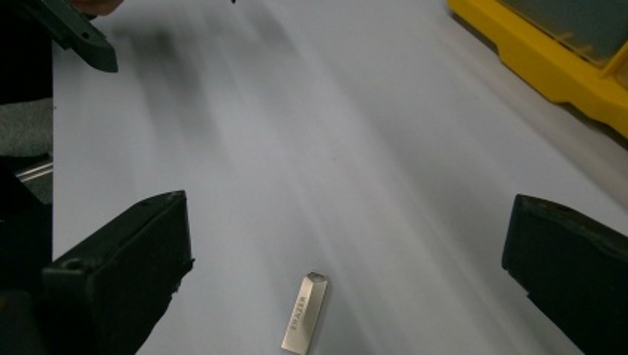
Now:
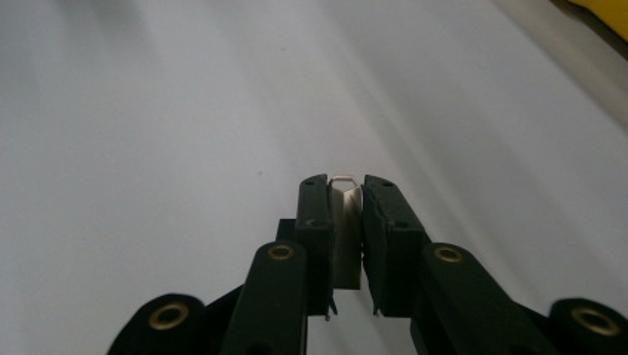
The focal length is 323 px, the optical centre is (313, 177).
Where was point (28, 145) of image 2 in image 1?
hidden
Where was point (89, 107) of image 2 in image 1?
hidden
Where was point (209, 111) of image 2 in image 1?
[270, 213]
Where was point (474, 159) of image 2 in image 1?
hidden
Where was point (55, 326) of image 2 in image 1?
out of view
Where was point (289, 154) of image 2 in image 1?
[341, 257]
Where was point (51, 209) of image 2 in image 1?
hidden
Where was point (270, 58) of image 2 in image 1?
[322, 165]
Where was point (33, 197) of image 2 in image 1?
hidden
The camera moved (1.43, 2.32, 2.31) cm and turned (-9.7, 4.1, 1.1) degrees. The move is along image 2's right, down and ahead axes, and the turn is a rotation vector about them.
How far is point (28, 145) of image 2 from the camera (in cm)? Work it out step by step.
In image 1: hidden, so can't triangulate
Depth by eye: about 15.6 cm
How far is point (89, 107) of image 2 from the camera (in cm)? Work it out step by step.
In image 1: hidden, so can't triangulate
Depth by eye: about 16.4 cm
